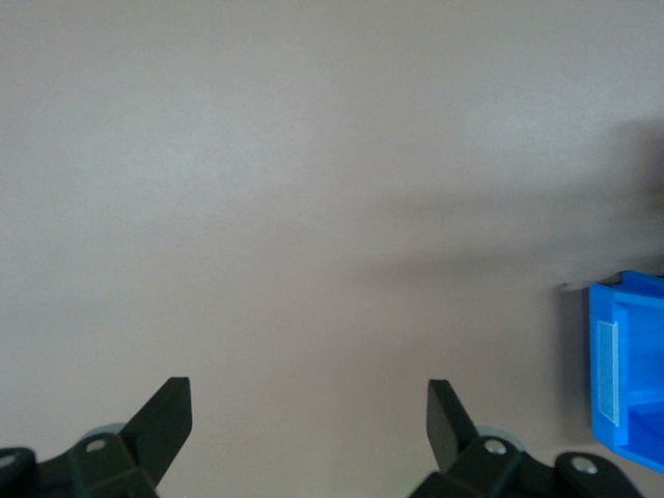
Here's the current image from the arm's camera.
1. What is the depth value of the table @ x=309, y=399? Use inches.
24.9
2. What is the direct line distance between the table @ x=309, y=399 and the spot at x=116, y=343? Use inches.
12.3
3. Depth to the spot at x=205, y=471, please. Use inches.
25.9
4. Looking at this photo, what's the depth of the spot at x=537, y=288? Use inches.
23.6
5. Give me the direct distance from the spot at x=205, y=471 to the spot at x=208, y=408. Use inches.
4.5
